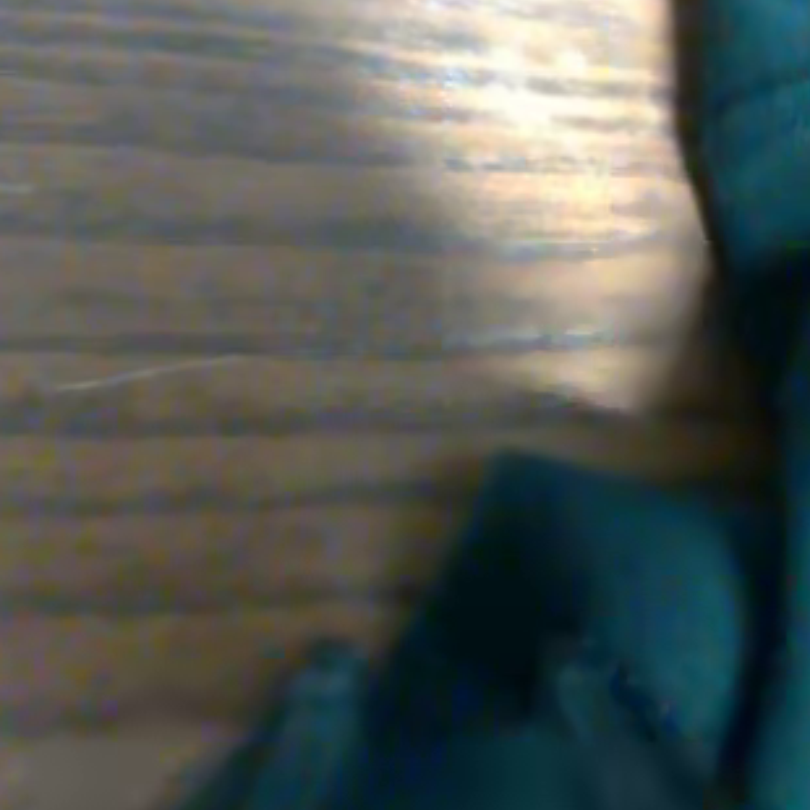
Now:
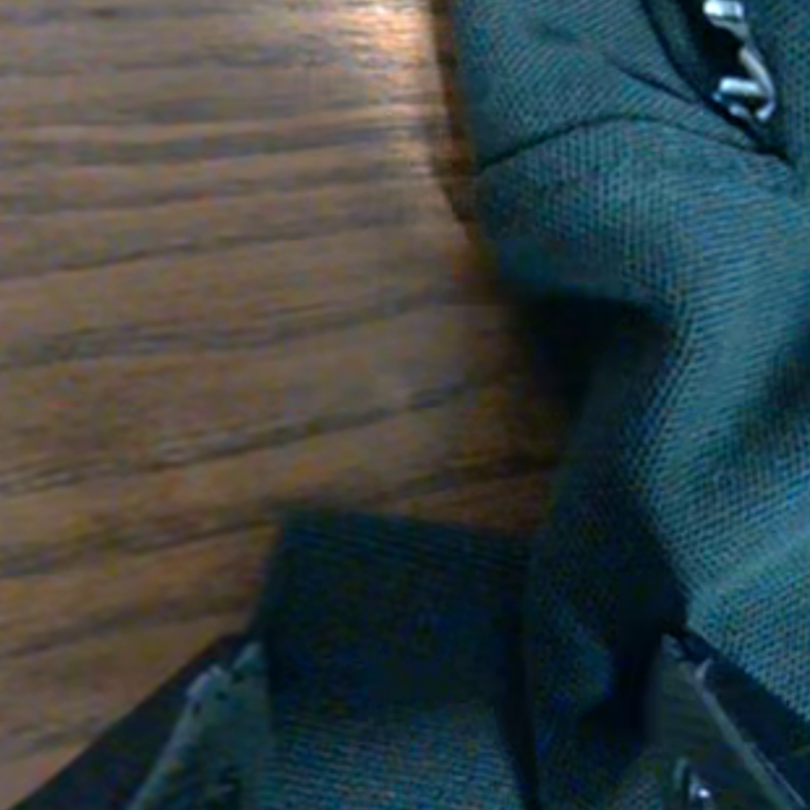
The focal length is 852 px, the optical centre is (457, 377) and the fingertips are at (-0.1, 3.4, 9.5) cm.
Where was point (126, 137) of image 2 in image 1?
[412, 58]
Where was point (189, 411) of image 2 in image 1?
[438, 310]
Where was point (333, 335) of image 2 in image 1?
[567, 263]
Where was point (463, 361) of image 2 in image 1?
[675, 307]
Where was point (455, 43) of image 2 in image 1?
out of view
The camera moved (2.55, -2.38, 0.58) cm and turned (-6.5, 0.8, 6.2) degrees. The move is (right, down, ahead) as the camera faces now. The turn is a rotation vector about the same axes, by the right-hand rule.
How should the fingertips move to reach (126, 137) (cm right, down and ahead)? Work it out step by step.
In image 1: (412, 58)
Lens distortion: small
Corrected for the turn = (412, 58) rotated by (6.5, -0.8, -6.2) degrees = (356, -50)
Shift in x = 356 - 126 = 230 px
Pixels from centre = 356 - 457 = -101 px
Depth = (focal length · move right - pixels from centre · move ahead) / shift = (852 · 2.55 - (-101) · 0.58) / 230 = (2172.6 - (-58.58)) / 230 = 2231.18 / 230 = 9.7 cm
Right of the camera = (x - centre x) · depth / focal length = (126 - 457) · 9.7 / 852 = -3.8 cm
Down from the camera = (y - centre y) · depth / focal length = (137 - 377) · 9.7 / 852 = -2.7 cm
Offset = (right, down, depth) - fingertips = (-3.8, -2.7, 9.7) - (-0.1, 3.4, 9.5) = (-3.7, -6.1, 0.2) cm
Is that point where the fingertips would close? no
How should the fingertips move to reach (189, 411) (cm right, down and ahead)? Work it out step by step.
In image 1: (438, 310)
Lens distortion: small
Corrected for the turn = (438, 310) rotated by (6.5, -0.8, -6.2) degrees = (413, 215)
Shift in x = 413 - 189 = 224 px
Pixels from centre = 413 - 457 = -44 px
Depth = (focal length · move right - pixels from centre · move ahead) / shift = (852 · 2.55 - (-44) · 0.58) / 224 = (2172.6 - (-25.52)) / 224 = 2198.12 / 224 = 9.8 cm
Right of the camera = (x - centre x) · depth / focal length = (189 - 457) · 9.8 / 852 = -3.1 cm
Down from the camera = (y - centre y) · depth / focal length = (411 - 377) · 9.8 / 852 = 0.4 cm
Offset = (right, down, depth) - fingertips = (-3.1, 0.4, 9.8) - (-0.1, 3.4, 9.5) = (-3.0, -3.0, 0.3) cm
Is that point where the fingertips would close? no
